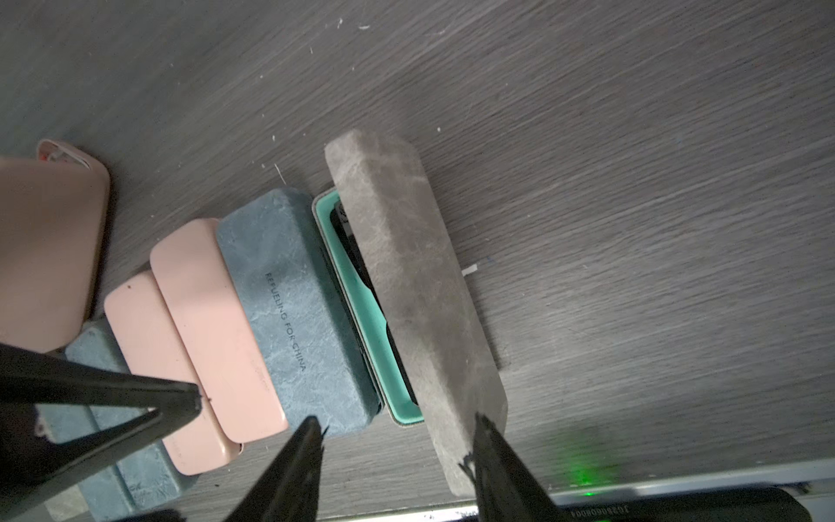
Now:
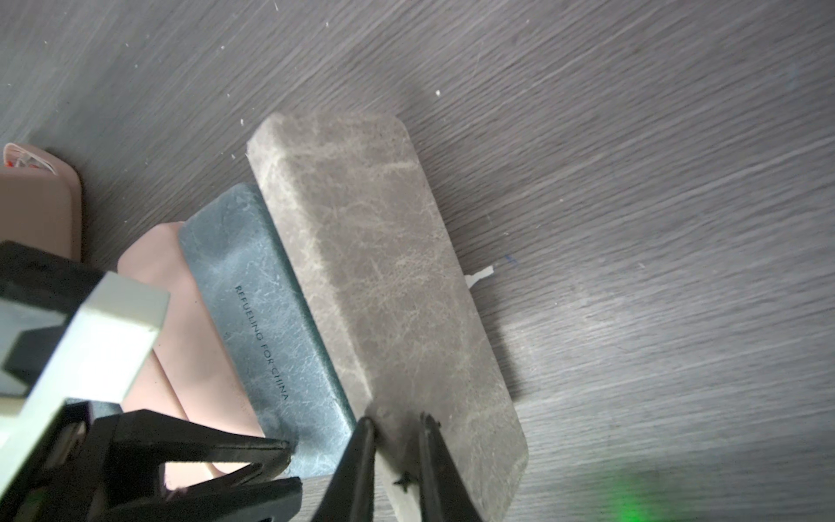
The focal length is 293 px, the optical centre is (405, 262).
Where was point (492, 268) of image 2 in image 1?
[476, 266]
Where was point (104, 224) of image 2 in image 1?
[129, 217]
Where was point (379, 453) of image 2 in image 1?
moved
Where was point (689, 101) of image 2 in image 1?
[615, 151]
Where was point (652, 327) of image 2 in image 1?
[592, 313]
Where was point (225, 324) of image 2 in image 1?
[253, 306]
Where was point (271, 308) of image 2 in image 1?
[296, 292]
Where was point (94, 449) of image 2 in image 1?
moved
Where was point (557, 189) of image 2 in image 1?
[526, 207]
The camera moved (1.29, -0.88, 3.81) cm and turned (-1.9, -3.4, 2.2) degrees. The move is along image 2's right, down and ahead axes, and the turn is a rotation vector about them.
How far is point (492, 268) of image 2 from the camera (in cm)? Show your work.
Same point in image 1: (476, 266)
Lens distortion: small
Corrected for the turn = (476, 266) rotated by (1.9, 3.4, -2.2) degrees = (495, 253)
Disparity in y = 253 - 268 = -15 px
Pixels from centre = 253 - 262 = -9 px
Depth = (focal length * move down - pixels from centre * move ahead) / disparity = (293 * (-0.88) - (-9) * 3.81) / (-15) = (-257.84 - (-34.29)) / (-15) = -223.55 / (-15) = 14.9 cm
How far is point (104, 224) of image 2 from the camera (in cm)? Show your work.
Same point in image 1: (129, 217)
Lens distortion: small
Corrected for the turn = (129, 217) rotated by (1.9, 3.4, -2.2) degrees = (157, 219)
Disparity in x = 157 - 104 = 53 px
Pixels from centre = 157 - 405 = -248 px
Depth = (focal length * move right - pixels from centre * move ahead) / disparity = (293 * 1.29 - (-248) * 3.81) / 53 = (377.97 - (-944.88)) / 53 = 1322.85 / 53 = 25.0 cm
